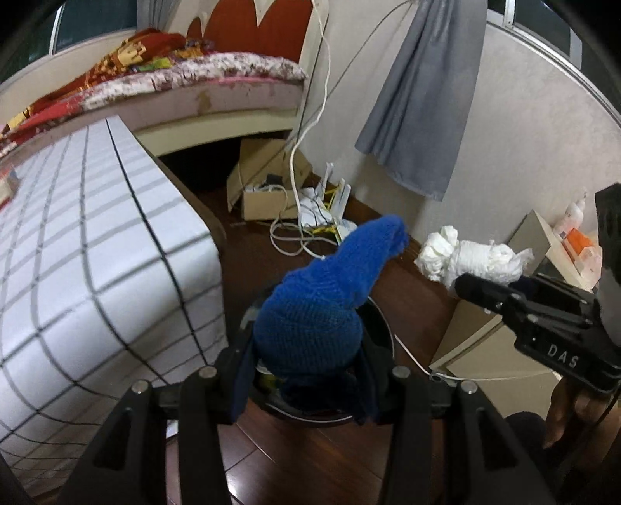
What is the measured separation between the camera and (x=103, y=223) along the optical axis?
0.380 feet

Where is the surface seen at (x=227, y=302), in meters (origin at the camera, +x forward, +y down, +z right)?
(0.595, 0.096, -0.197)

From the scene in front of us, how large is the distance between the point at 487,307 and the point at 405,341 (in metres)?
0.555

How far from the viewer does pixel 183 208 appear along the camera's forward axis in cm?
13.5

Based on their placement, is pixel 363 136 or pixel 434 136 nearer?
pixel 434 136

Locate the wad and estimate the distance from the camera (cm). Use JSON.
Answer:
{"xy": [466, 256], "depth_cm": 13.8}

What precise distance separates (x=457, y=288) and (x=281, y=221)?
2.437 ft

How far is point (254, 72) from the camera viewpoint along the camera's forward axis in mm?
588

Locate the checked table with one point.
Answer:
[97,248]

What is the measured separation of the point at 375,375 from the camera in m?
0.075

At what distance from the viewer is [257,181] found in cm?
94.3

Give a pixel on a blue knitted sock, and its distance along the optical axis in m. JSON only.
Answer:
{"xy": [318, 307], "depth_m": 0.086}

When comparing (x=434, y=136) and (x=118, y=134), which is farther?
(x=434, y=136)

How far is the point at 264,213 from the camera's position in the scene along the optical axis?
0.797 metres

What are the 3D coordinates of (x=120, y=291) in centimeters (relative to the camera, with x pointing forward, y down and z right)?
(9.6, 1.4, -9.4)

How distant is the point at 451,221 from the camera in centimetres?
68.0

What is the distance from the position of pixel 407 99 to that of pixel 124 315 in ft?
2.284

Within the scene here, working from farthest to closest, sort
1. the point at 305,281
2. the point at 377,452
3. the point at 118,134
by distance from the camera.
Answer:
the point at 377,452, the point at 118,134, the point at 305,281

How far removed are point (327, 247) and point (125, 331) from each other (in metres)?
0.724

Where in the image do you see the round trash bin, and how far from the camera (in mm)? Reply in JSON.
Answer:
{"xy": [382, 323], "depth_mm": 349}

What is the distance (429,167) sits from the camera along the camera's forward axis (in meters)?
0.500
